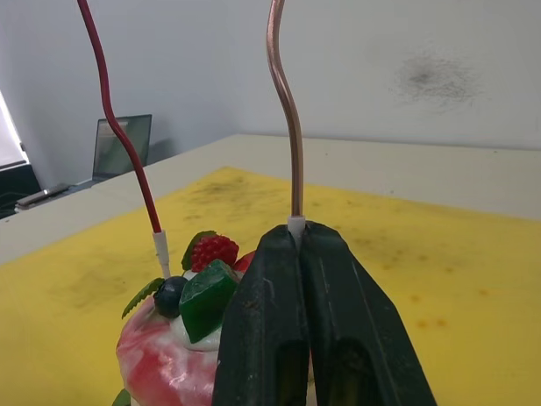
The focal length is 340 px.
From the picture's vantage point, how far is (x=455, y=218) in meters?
0.319

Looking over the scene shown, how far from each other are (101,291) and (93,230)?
0.147m

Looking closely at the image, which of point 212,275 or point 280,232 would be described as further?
point 212,275

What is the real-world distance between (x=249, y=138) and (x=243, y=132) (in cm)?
9.1

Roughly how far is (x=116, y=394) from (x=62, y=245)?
248 millimetres

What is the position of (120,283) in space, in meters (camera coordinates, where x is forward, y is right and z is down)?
(0.283, -0.125, 0.067)

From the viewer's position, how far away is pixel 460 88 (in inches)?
20.44

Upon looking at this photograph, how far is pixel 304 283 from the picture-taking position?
0.250 feet

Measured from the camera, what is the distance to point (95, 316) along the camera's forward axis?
0.248 m

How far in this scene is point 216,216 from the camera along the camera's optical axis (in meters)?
0.386

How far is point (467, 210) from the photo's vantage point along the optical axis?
331mm

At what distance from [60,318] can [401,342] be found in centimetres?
26.8

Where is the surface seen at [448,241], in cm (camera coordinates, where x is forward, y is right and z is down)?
(28.5, 14.8, 3.2)

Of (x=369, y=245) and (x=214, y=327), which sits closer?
(x=214, y=327)

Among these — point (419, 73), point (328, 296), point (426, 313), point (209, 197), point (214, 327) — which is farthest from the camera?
point (419, 73)

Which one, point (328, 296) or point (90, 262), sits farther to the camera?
point (90, 262)

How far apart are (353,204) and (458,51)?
1.080 feet

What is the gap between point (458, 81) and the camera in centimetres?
51.9

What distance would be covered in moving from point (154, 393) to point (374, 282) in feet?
0.277

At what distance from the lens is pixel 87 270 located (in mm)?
313

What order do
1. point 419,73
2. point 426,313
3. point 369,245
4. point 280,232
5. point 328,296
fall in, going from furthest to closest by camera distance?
point 419,73, point 369,245, point 426,313, point 280,232, point 328,296

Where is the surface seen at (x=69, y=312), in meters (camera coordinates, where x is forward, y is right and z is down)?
(0.256, -0.152, 0.083)

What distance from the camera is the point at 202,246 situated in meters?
0.137
